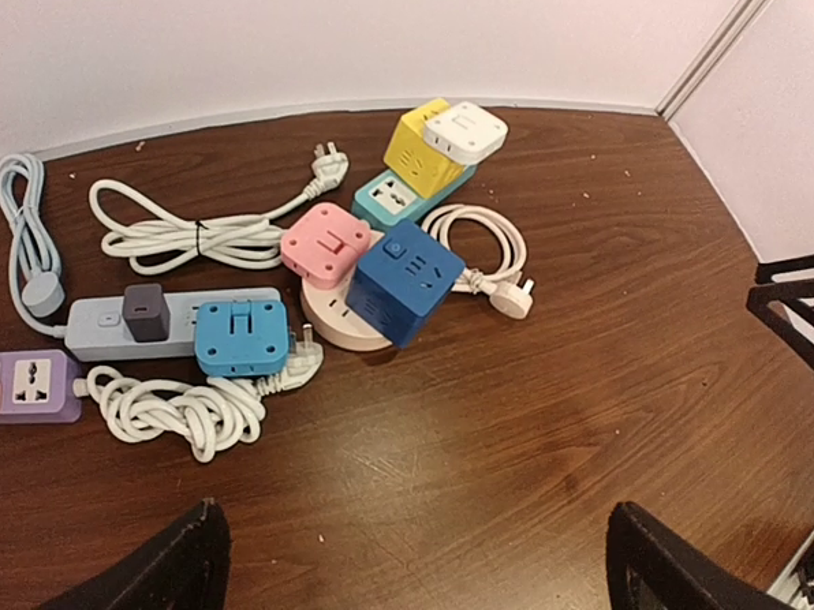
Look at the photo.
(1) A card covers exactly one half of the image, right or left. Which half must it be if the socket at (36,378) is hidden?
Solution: Left
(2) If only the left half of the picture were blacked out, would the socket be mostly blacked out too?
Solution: Yes
